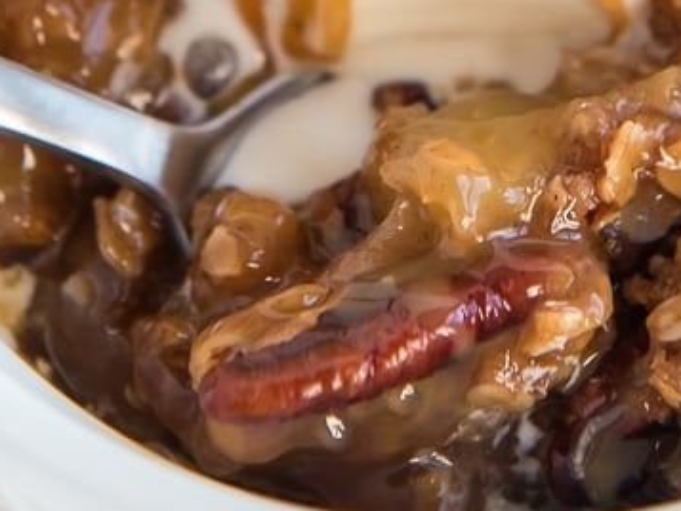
- range to the spot at pixel (521, 435): 10.7 in
- 3D dist the pecan half seen at (384, 338) to the spot at pixel (229, 353): 0.5 in
- the pecan half seen at (384, 338) camera distance: 10.4 in
- straight-line distance the spot at pixel (170, 132) to the spot at pixel (124, 473): 1.3 in
- depth of the spot at pixel (229, 353): 10.5 in
